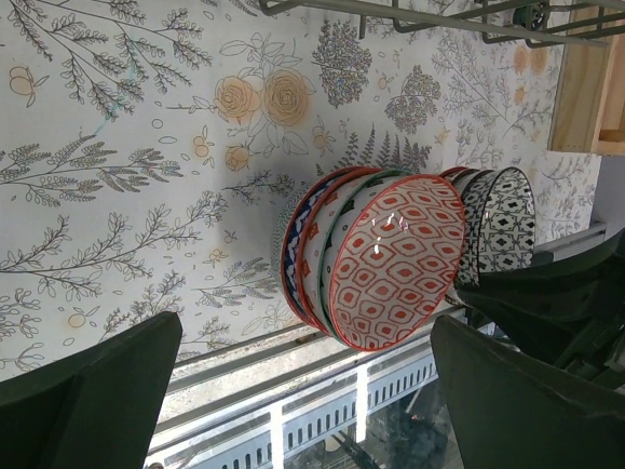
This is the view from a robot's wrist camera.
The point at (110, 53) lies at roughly 0.24 m from the camera.
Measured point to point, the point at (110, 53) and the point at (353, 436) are 0.40 m apart.
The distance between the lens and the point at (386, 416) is 0.46 m.
